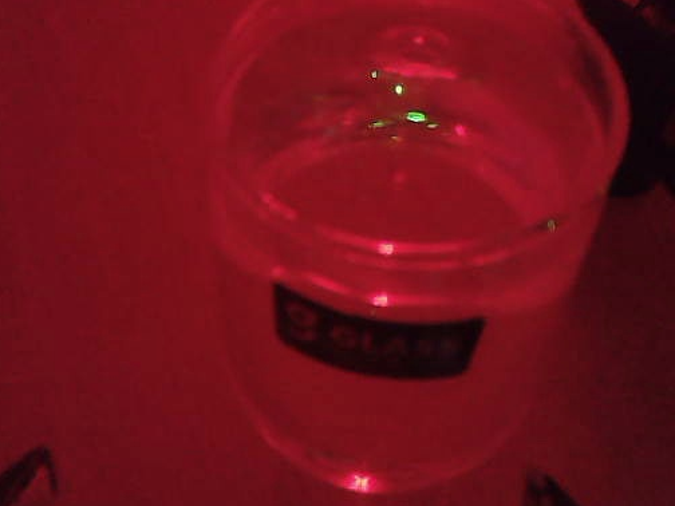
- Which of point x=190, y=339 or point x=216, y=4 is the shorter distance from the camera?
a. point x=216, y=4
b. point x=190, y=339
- b. point x=190, y=339
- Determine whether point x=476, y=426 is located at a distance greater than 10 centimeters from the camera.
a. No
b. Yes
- b. Yes
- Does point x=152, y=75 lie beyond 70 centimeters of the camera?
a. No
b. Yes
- a. No
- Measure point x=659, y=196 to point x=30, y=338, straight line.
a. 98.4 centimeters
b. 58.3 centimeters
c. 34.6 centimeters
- c. 34.6 centimeters
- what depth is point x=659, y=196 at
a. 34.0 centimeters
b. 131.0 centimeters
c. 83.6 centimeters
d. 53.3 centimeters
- a. 34.0 centimeters
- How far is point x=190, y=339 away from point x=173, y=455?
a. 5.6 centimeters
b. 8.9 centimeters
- a. 5.6 centimeters
